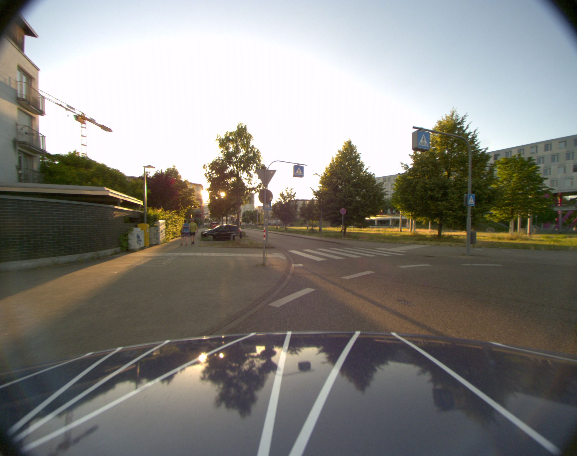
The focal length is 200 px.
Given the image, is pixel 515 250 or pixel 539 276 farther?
pixel 515 250

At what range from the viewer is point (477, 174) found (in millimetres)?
15284

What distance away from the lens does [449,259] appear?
411 inches

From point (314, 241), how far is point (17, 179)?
21769 millimetres

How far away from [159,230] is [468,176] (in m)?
22.8

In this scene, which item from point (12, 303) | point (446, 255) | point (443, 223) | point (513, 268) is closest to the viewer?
point (12, 303)

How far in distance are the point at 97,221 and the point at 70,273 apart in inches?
88.3

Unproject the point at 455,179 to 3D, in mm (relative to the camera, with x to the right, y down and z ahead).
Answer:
(12927, -3935, 15756)

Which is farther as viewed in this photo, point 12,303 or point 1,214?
point 1,214

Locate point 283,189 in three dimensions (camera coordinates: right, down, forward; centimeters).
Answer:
(-115, -786, 3938)

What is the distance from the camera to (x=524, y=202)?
1829 centimetres

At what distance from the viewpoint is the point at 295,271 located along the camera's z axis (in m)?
7.77

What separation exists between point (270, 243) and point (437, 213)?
1621 cm

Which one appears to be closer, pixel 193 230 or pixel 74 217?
pixel 74 217

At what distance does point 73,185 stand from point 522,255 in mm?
27721

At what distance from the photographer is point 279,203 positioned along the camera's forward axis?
3940cm

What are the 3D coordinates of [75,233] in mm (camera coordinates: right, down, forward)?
(-6958, 103, 6592)

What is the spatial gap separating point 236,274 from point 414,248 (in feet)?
42.3

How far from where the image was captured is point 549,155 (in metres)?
61.6

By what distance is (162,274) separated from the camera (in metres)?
6.08

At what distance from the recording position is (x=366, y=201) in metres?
20.7

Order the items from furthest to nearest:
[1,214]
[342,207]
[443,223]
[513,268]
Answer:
[342,207], [443,223], [513,268], [1,214]

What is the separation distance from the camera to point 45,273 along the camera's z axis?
572 centimetres
